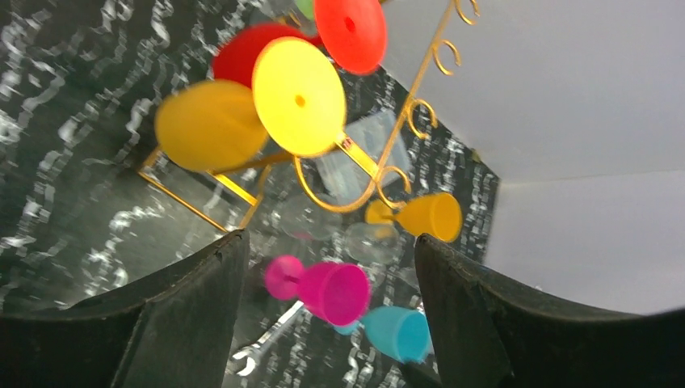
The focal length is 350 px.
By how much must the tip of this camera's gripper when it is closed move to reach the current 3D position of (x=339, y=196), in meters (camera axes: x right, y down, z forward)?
(0.009, -0.020, 0.486)

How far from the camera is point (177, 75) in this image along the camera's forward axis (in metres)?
0.51

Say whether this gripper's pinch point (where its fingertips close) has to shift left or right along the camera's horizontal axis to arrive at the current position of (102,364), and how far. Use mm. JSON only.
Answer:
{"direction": "left", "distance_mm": 37}

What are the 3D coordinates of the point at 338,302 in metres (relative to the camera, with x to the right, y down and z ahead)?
(0.004, 0.151, 0.500)

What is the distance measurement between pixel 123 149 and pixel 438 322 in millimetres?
478

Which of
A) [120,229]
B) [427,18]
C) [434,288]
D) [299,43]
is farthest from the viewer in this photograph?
[427,18]

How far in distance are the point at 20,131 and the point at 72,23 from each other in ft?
0.49

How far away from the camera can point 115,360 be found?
6.1 cm

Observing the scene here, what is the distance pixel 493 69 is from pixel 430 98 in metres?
0.17

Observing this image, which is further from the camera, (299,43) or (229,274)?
(299,43)

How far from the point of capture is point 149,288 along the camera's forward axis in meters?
0.09

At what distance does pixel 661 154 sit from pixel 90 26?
107.2 centimetres

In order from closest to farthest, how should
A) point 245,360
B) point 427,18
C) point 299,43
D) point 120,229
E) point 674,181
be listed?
point 299,43
point 120,229
point 245,360
point 427,18
point 674,181

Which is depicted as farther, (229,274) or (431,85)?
(431,85)

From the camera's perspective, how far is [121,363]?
63 millimetres

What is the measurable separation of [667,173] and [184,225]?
100.5cm

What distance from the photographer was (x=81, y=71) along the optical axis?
0.44 meters

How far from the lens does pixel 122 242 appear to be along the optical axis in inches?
17.88

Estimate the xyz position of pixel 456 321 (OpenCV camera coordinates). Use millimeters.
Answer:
(35, 35, 100)

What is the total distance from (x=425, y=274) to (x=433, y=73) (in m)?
0.70

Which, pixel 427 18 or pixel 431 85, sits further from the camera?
pixel 431 85

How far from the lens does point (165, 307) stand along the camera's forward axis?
0.08 meters

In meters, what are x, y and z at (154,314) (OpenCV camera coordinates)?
(-0.038, 0.025, 0.073)

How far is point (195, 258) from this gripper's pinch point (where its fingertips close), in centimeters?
5.8

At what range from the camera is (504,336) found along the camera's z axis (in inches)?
2.83

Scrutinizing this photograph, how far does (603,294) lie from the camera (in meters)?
0.76

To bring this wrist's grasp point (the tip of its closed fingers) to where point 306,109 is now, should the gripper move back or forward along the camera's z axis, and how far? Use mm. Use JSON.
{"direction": "forward", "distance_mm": 86}
